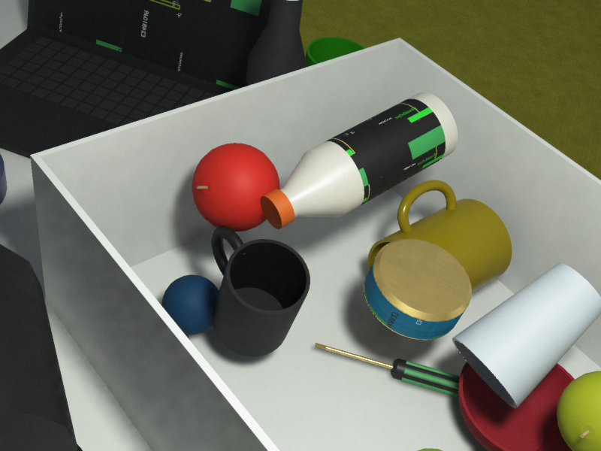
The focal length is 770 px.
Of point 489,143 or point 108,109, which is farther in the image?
point 108,109

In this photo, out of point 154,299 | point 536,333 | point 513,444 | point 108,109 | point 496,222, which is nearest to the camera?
point 154,299

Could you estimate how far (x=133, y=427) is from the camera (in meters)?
0.621

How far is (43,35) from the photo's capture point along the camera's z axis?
38.53 inches

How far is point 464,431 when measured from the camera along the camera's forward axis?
0.664 metres

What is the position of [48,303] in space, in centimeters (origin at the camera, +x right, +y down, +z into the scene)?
(-22.7, 7.0, 69.4)

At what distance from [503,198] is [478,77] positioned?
1.980 m

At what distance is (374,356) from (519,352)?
15.2 cm

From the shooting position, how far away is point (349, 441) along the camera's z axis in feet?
2.097

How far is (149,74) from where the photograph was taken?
3.132 ft

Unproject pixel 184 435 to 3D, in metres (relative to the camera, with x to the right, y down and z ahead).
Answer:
(-0.081, 0.146, 0.537)

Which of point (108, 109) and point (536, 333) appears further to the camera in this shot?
point (108, 109)

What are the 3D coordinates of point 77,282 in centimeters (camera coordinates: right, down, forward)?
(-17.5, 4.4, 60.4)

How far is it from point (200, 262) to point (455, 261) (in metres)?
0.252

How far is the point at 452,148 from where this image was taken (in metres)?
0.681

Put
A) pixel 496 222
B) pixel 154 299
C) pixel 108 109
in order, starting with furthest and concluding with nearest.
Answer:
1. pixel 108 109
2. pixel 496 222
3. pixel 154 299

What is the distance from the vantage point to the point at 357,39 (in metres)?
2.689

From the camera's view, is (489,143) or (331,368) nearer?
(331,368)

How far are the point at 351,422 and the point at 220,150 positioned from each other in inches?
9.98

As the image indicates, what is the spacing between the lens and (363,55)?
76.5 centimetres

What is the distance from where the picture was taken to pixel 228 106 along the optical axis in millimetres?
683

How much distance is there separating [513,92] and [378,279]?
7.014 ft

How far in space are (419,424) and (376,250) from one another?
169 mm
